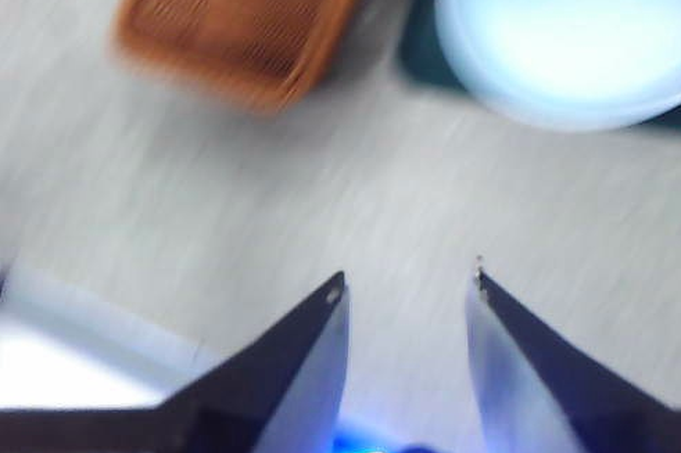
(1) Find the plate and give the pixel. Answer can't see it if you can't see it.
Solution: (605, 57)
